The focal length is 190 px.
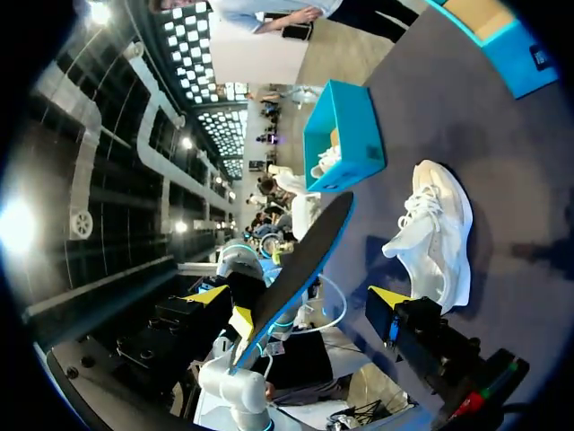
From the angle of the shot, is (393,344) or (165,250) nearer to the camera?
(393,344)

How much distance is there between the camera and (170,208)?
560.3 cm

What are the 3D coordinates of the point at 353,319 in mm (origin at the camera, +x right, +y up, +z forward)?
(217, -393, 660)

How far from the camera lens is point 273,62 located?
3.870 metres

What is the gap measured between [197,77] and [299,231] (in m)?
6.468

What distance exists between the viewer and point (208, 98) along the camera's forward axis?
5.463 metres

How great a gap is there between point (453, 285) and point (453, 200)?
0.136m

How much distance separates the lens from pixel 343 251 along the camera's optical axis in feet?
2.572

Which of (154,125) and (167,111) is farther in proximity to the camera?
(167,111)

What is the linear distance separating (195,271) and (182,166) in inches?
156.99

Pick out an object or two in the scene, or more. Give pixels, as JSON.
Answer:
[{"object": "insole", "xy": [301, 265]}]

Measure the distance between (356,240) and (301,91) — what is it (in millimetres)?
5019

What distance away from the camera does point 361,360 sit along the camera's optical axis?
77.7 cm

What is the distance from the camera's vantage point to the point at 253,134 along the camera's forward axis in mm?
6679

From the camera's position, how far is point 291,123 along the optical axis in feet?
17.377

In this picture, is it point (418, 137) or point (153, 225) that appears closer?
point (418, 137)

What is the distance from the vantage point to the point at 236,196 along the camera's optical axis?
734.8cm

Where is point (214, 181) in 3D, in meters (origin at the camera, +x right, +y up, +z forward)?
(-3.569, 1.640, 7.278)
